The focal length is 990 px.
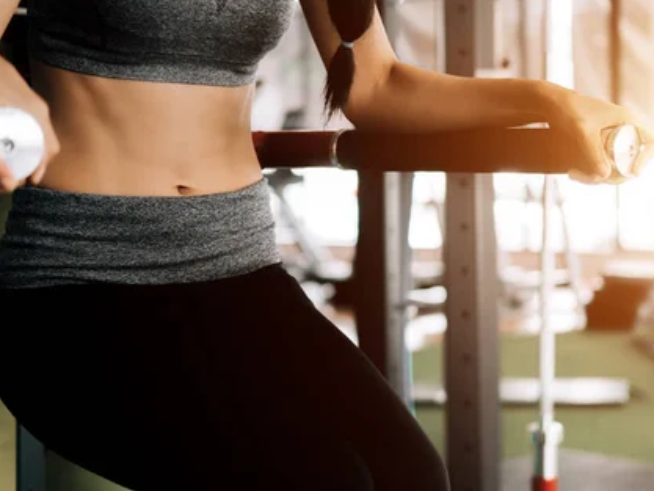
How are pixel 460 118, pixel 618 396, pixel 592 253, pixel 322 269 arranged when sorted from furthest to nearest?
pixel 592 253, pixel 322 269, pixel 618 396, pixel 460 118

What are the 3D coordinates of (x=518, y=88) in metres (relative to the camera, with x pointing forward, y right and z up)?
(0.98, 0.19, 0.16)

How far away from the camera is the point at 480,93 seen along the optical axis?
104 centimetres

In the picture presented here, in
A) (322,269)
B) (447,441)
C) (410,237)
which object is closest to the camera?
(447,441)

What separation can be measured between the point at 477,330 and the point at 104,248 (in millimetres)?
933

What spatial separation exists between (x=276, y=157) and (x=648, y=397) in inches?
128

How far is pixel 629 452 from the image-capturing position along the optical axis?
10.7 ft

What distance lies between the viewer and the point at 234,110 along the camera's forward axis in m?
1.08

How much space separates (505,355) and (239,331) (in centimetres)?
450

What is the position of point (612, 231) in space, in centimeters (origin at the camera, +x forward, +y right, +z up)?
(820, 240, 12)

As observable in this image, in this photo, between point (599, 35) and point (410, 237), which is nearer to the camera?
point (410, 237)

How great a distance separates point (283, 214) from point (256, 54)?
5.76 meters

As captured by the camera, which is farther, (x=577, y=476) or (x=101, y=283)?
(x=577, y=476)

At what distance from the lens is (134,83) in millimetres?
989

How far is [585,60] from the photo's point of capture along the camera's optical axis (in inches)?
335

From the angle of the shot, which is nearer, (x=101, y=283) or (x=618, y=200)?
(x=101, y=283)

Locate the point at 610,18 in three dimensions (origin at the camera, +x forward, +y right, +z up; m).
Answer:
(8.12, 2.36, 1.89)

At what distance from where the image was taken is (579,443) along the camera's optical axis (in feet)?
11.1

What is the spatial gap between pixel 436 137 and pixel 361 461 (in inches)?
13.3

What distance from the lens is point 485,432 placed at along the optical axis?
1722mm

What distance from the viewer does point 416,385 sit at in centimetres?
431

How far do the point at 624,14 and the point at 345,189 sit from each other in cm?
309

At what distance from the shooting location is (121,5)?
94 centimetres
